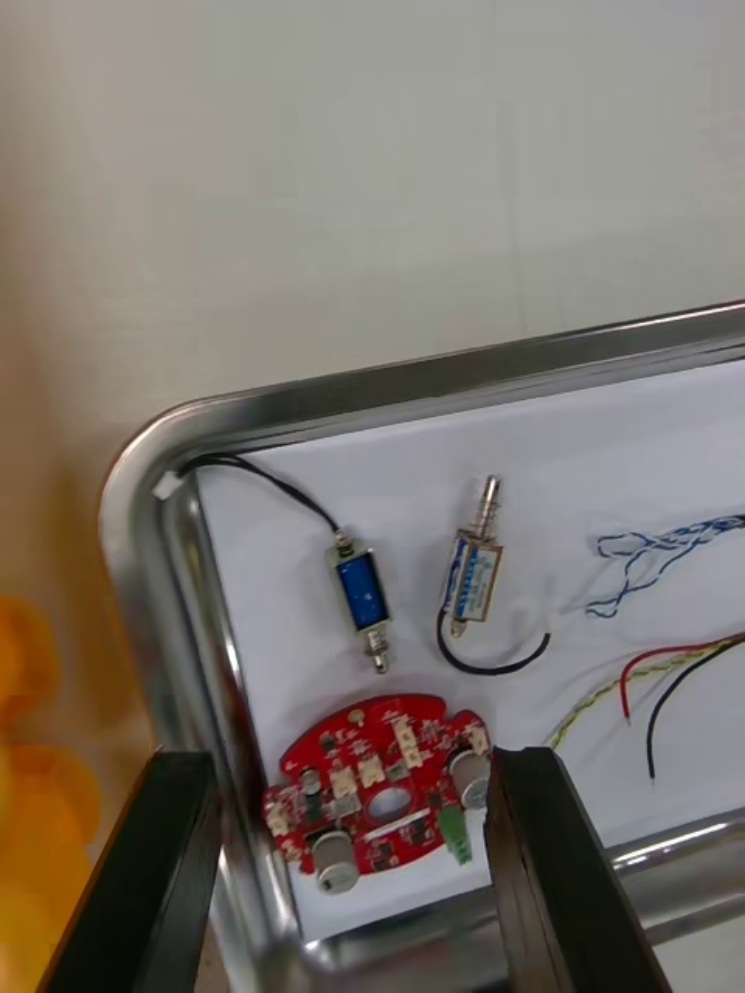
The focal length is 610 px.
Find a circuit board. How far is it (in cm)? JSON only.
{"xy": [388, 778], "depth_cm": 23.6}
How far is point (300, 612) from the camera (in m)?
0.226
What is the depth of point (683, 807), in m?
0.284
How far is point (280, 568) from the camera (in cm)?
22.1
